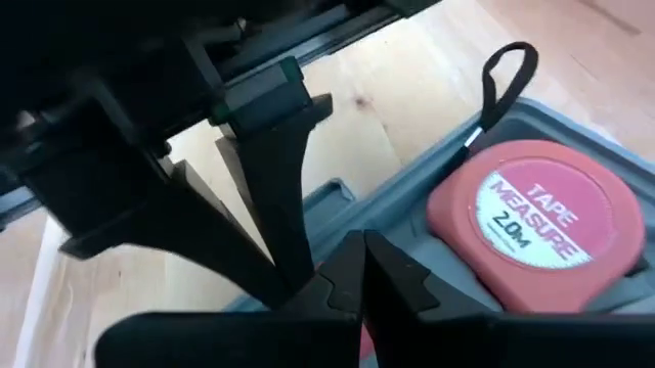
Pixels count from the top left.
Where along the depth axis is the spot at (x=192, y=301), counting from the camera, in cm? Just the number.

15.7

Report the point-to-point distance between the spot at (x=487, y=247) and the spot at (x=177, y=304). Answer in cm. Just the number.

14.0

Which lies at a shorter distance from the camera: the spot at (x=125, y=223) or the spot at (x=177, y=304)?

spot at (x=125, y=223)

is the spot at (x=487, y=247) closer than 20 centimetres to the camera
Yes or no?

yes

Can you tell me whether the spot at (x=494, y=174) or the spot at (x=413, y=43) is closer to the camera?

spot at (x=494, y=174)

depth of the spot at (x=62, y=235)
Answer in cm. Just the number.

20.2

